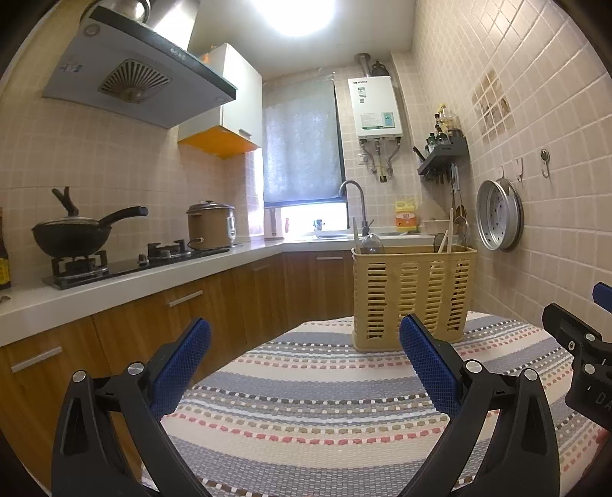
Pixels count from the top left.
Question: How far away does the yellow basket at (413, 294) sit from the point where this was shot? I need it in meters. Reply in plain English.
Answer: I'd say 0.29 m.

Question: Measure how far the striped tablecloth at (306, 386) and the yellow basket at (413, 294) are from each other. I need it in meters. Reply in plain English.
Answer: roughly 0.18 m

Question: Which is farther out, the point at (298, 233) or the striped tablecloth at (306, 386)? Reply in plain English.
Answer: The point at (298, 233), by depth.

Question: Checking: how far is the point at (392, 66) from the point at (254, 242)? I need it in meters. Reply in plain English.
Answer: Around 1.81 m, point to point.

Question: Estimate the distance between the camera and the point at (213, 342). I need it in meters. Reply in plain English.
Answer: 0.72 m from the camera.

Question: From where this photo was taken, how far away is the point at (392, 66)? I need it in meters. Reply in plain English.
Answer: I'd estimate 1.39 m.

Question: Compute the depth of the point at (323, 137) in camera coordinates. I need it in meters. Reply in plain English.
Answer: It's about 1.72 m away.

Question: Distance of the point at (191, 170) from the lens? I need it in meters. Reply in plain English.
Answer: 1.37 m or so.

